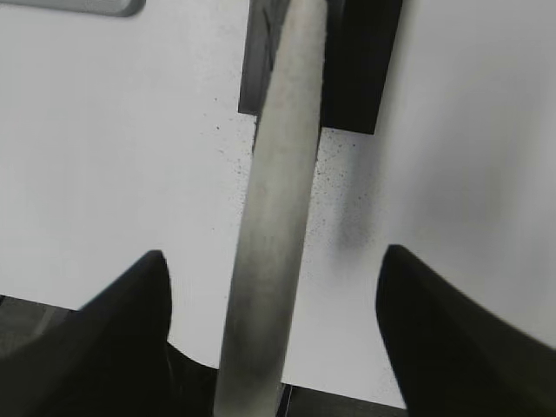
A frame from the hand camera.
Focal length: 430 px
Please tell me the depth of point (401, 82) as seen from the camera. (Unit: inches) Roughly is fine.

Maybe 9 in.

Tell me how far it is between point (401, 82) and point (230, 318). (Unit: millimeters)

I'd say 169 mm.

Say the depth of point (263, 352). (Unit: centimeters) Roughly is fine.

Close to 12 cm.

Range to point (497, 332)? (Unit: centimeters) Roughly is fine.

8 cm.

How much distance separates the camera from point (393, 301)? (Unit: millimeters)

Around 107 mm.

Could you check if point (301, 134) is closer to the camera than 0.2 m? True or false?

True.

